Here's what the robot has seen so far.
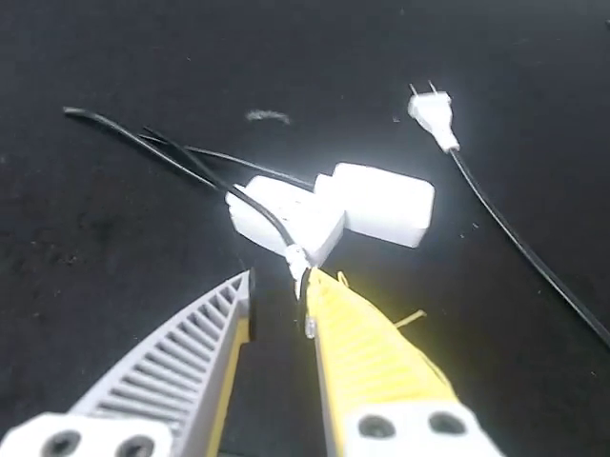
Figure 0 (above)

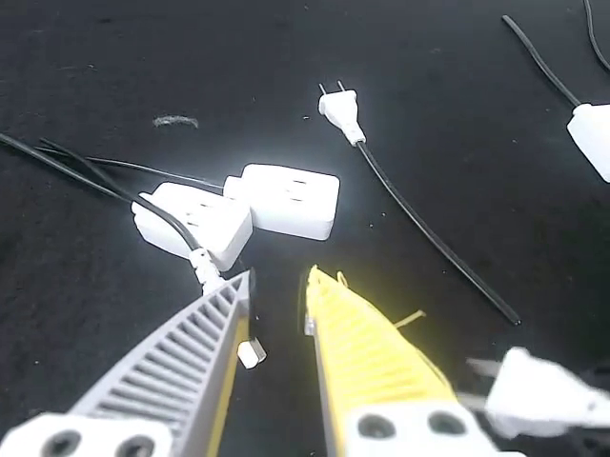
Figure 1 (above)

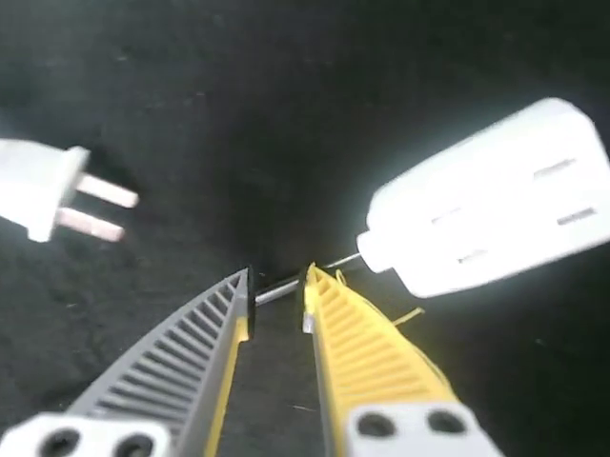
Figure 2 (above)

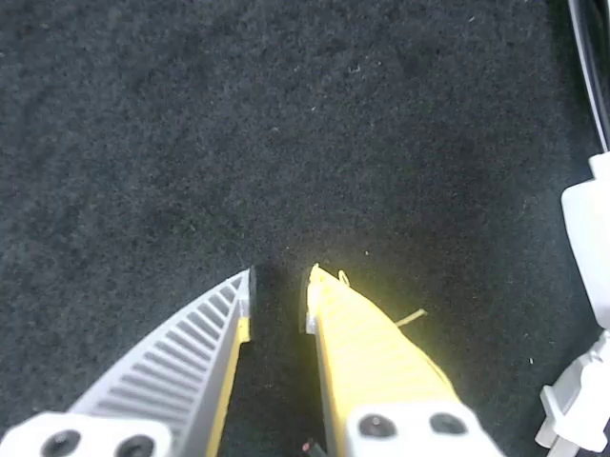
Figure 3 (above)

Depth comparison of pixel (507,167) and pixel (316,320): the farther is pixel (507,167).
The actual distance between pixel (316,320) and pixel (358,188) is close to 4 cm.
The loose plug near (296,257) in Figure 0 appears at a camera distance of 18 cm.
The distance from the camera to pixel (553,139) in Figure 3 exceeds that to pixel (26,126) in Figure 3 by 3 cm.
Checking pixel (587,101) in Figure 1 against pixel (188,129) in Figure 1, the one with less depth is pixel (188,129) in Figure 1.
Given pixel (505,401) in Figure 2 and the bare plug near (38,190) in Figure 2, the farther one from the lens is pixel (505,401) in Figure 2.
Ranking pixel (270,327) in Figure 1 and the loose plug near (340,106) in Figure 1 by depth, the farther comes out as the loose plug near (340,106) in Figure 1.
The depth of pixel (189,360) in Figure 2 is 9 cm.
